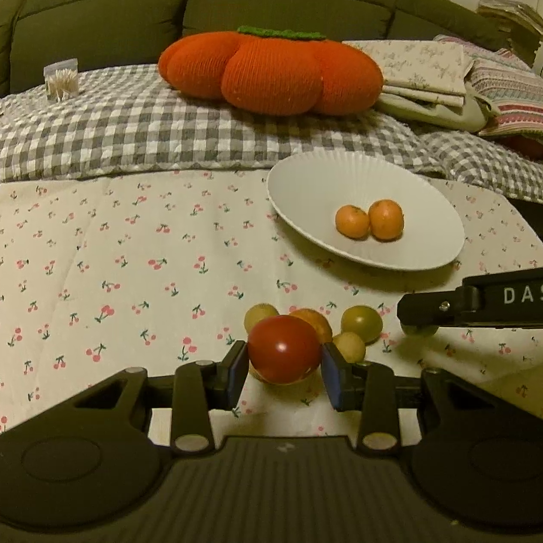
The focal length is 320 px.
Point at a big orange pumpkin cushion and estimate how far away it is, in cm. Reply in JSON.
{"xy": [262, 71], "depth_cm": 33.5}
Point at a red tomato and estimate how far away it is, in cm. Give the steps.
Position in the image: (283, 346)
Edges: (278, 315), (290, 382)
Span in pixels = √((290 - 278)² + (382 - 315)²) = 68 px
Physical span ≈ 3.2 cm
Depth = focal length · physical span / span in pixels = 320 · 3.2 / 68 = 15.1 cm
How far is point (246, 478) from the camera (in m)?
0.050
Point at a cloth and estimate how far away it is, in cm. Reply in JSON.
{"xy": [78, 282], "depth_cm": 24.0}
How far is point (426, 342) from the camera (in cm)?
24.3
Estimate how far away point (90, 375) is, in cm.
18.6
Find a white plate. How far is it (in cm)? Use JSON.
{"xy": [309, 185], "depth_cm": 35.0}
